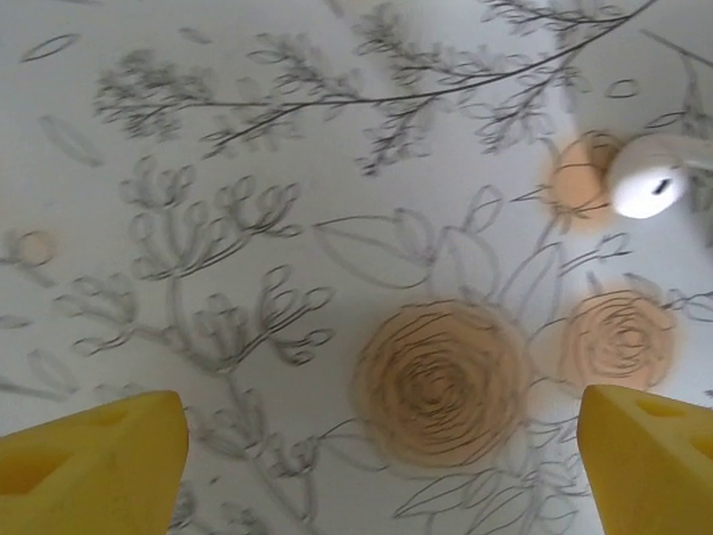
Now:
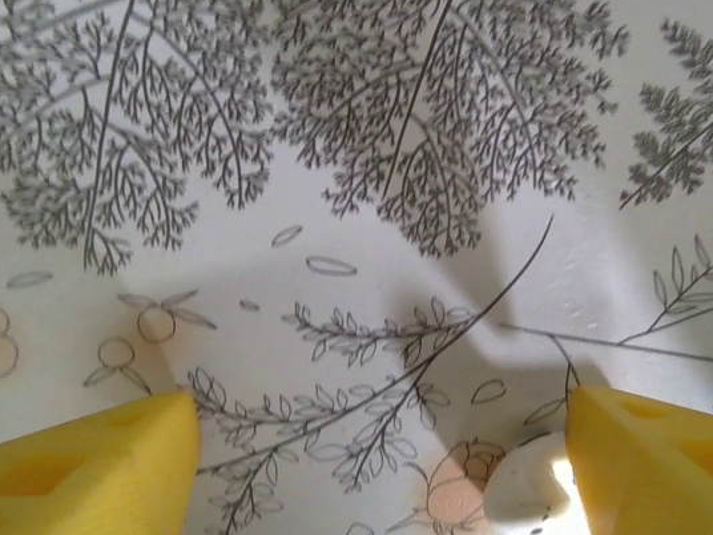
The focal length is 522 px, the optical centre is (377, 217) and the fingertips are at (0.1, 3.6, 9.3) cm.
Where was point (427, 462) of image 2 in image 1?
[559, 142]
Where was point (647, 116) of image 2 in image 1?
out of view
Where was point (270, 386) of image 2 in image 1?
[442, 37]
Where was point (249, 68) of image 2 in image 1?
out of view
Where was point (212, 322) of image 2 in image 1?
out of view
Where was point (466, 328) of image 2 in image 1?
[614, 25]
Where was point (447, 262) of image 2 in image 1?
out of view
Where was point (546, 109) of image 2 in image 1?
out of view
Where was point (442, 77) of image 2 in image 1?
out of view
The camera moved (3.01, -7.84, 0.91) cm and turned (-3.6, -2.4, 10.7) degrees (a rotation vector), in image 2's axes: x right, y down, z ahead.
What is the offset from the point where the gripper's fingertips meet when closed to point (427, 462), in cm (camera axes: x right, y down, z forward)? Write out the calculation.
In image 1: (559, 142)
Lens distortion: small
Corrected for the turn = (559, 142) rotated by (3.6, 2.4, -10.7) degrees = (566, 71)
Disparity in y = 71 − 462 = -391 px
Pixels from centre = 71 − 217 = -146 px
Depth = (focal length × move down − pixels from centre × move ahead) ÷ disparity = (522 × (-7.84) − (-146) × 0.91) ÷ (-391) = (-4092.48 − (-132.86)) ÷ (-391) = -3959.62 ÷ (-391) = 10.1 cm
Right of the camera = (x − centre x) × depth ÷ focal length = (427 − 377) × 10.1 ÷ 522 = 1.0 cm
Down from the camera = (y − centre y) × depth ÷ focal length = (462 − 217) × 10.1 ÷ 522 = 4.7 cm
Offset = (right, down, depth) − fingertips = (1.0, 4.7, 10.1) − (0.1, 3.6, 9.3) = (0.9, 1.1, 0.8) cm
Is that point where the fingertips would close? maybe
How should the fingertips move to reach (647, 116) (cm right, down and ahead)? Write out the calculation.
In image 1: out of view, so can't triangulate
Estimated depth ≈ 9.5 cm
Right of the camera = (x − centre x) × depth ÷ focal length = (647 − 377) × 9.5 ÷ 522 = 4.9 cm
Down from the camera = (y − centre y) × depth ÷ focal length = (116 − 217) × 9.5 ÷ 522 = -1.8 cm
Offset = (right, down, depth) − fingertips = (4.9, -1.8, 9.5) − (0.1, 3.6, 9.3) = (4.8, -5.4, 0.2) cm
Is that point where the fingertips would close? no
